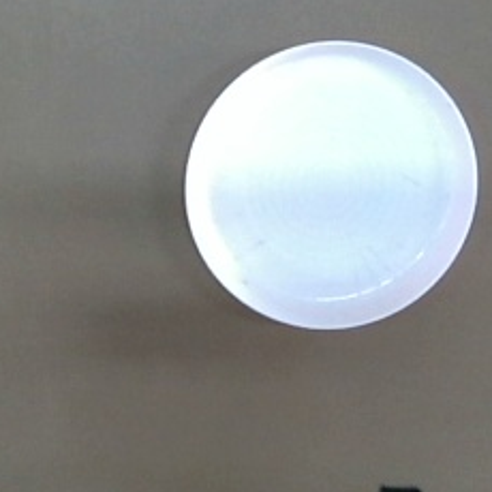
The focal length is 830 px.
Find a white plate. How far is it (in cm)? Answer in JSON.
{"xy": [330, 167], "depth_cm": 53.1}
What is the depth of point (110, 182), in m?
0.537
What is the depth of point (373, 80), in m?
0.517
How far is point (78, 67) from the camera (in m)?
0.523
